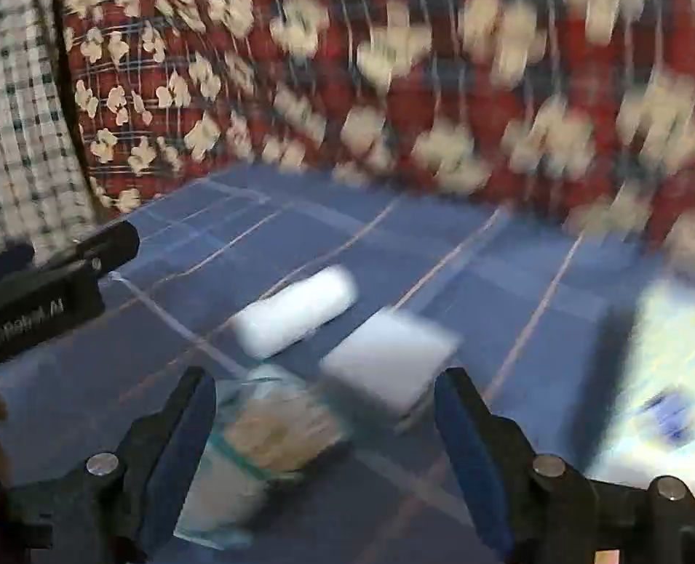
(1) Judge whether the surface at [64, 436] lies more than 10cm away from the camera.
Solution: Yes.
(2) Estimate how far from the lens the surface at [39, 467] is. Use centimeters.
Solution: Approx. 20.4cm.
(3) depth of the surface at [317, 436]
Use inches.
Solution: Approx. 7.6in.
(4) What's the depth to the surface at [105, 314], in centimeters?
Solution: Approx. 32.5cm.
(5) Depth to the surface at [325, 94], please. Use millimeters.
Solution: Approx. 436mm.
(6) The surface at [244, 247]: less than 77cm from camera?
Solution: Yes.
